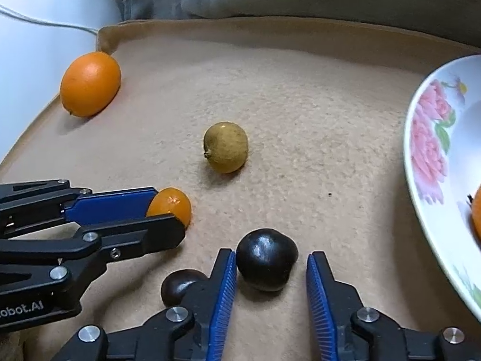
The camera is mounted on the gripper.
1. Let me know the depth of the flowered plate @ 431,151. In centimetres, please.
The flowered plate @ 431,151 sits about 11.5 centimetres away.
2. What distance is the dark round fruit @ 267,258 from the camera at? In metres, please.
I'd estimate 0.113 metres.
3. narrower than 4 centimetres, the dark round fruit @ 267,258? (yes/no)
yes
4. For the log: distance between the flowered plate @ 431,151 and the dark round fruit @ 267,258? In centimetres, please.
My estimate is 8.6 centimetres.
